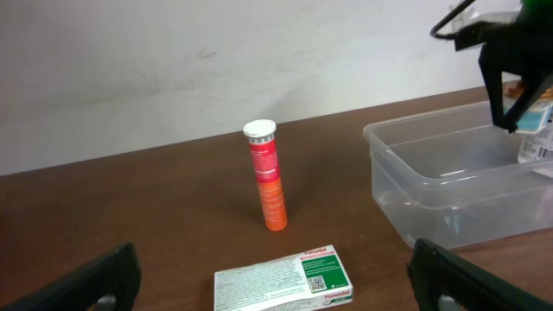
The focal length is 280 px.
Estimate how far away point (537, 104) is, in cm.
27.3
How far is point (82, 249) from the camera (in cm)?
37.1
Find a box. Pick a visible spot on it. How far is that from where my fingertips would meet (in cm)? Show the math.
Where the fingertips would meet: at (274, 255), depth ≈ 9.5 cm
Box: at (460, 197), depth ≈ 24.2 cm
Forward = object depth − fingertip depth = 24.2 − 9.5 = 14.7 cm
Right of the fingertips ≈ 16.0 cm
Down from the fingertips ≈ 0.2 cm
Straight-line distance = √(forward² + right² + down²) = √(14.7² + 16.0² + 0.2²) = 21.7 cm
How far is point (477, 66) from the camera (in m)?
0.643
